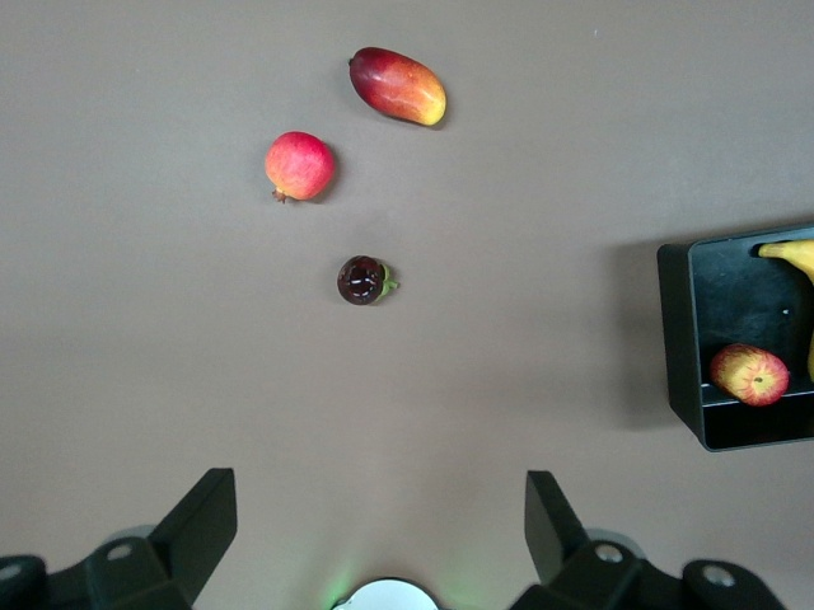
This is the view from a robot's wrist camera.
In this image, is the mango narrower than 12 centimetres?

Yes

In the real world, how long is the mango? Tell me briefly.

12.1 centimetres or so.

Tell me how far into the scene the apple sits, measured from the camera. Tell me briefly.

That's 57.4 centimetres.

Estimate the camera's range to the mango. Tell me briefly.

Depth: 55.7 centimetres.

